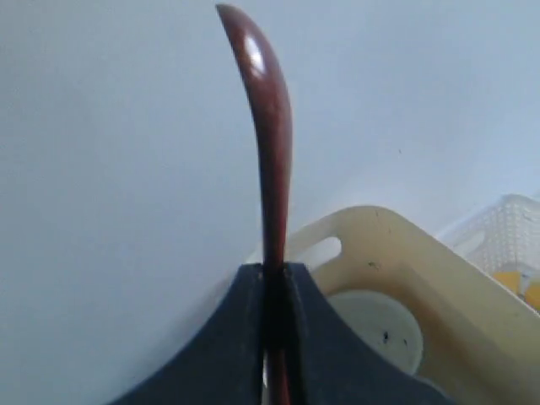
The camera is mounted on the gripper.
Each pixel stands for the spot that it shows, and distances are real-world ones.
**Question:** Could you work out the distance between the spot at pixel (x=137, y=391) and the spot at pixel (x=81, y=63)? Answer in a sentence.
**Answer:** Taking depth into account, the spot at pixel (x=137, y=391) and the spot at pixel (x=81, y=63) are 0.300 metres apart.

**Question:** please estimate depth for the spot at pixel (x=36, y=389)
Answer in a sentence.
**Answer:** Looking through the camera, the spot at pixel (x=36, y=389) is about 0.398 metres away.

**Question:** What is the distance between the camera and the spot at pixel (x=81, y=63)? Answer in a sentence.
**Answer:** Relative to the camera, the spot at pixel (x=81, y=63) sits at a depth of 0.309 metres.

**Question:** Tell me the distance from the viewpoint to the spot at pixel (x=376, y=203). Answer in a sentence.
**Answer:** The camera is separated from the spot at pixel (x=376, y=203) by 0.486 metres.

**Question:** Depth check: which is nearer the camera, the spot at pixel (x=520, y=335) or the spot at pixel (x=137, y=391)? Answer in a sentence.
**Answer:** In the depth comparison of the spot at pixel (x=520, y=335) and the spot at pixel (x=137, y=391), the closer one is the spot at pixel (x=137, y=391).

